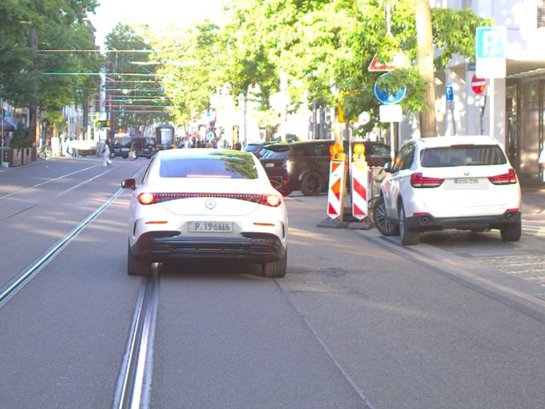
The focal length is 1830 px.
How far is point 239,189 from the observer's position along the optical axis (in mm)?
19928

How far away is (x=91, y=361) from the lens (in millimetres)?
12714

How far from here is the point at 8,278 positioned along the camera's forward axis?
20031 millimetres

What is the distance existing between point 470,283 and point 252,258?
2.77 m

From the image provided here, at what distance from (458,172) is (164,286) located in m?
10.3

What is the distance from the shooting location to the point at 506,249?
1078 inches

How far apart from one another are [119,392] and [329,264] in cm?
1255

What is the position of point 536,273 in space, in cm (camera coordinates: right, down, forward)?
(322, 84, 2258)

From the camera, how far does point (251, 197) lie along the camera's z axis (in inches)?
782

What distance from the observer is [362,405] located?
10.9 meters

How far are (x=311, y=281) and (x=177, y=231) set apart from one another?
1.83 m

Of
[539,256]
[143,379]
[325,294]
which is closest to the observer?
[143,379]

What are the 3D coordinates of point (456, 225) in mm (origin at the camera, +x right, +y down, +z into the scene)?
(2940, 334, 29517)

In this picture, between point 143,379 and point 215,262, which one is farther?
point 215,262

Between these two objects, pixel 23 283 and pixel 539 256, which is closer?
pixel 23 283

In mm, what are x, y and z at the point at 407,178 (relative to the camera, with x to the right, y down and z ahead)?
(2287, -436, 31211)

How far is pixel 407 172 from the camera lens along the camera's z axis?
3176 cm

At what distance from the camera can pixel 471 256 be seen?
26459 millimetres

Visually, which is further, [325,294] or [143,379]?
[325,294]

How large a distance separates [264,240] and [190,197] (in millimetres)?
919

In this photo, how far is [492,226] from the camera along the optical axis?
96.9 feet

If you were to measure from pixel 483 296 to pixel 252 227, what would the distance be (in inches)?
101

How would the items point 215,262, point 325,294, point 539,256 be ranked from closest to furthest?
point 325,294 < point 215,262 < point 539,256
